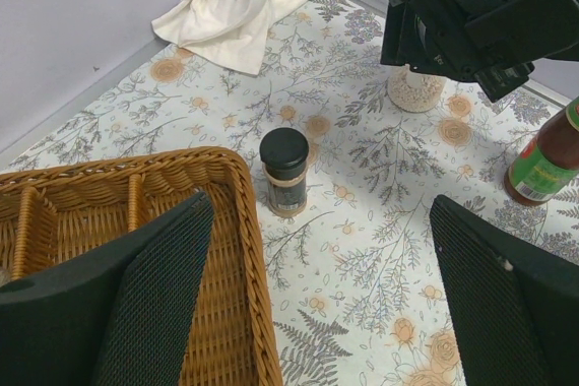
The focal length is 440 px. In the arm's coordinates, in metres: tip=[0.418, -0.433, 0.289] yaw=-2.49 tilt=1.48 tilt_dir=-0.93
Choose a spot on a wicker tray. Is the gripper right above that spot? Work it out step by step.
Wicker tray: pixel (247, 202)
Going straight down, the gripper lands at: (303, 352)
Gap right in the image ≈ -0.054 m
Gap up in the image ≈ 0.108 m
Image right, in the arm's axes = (cos(yaw), sin(yaw)) = (cos(-2.49), sin(-2.49)) = (-0.795, -0.606)
Image up, in the arm's axes = (-sin(yaw), cos(yaw)) = (0.606, -0.795)
Move = gap right × image right + gap up × image up = -0.054 × (-0.795, -0.606) + 0.108 × (0.606, -0.795) = (0.108, -0.053) m
New position = tip + move = (0.418, -0.433) + (0.108, -0.053) = (0.526, -0.486) m
Length of the move = √(0.108² + (-0.053)²) = 0.120 m
Lined up (within 0.02 m)? 0.120 ≥ 0.02, so no
